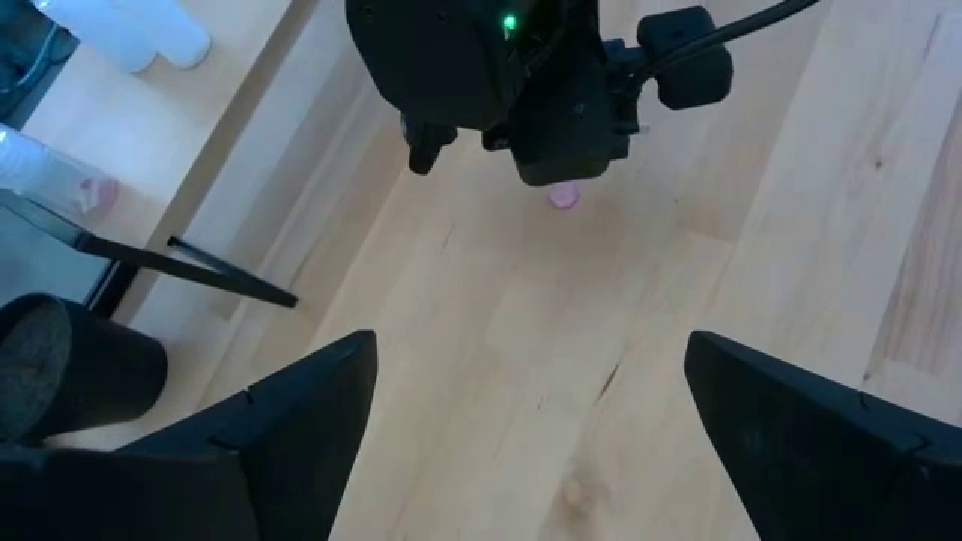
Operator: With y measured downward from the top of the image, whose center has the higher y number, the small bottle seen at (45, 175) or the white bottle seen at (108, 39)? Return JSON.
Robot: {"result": "the small bottle"}
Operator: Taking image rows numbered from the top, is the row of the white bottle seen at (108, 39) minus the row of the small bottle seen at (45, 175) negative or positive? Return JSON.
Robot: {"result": "negative"}
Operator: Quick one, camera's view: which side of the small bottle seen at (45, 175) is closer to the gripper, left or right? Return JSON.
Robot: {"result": "right"}
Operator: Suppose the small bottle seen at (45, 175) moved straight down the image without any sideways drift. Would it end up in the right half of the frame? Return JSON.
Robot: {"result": "no"}
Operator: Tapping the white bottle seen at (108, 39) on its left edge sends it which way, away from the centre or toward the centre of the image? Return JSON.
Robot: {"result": "toward the centre"}
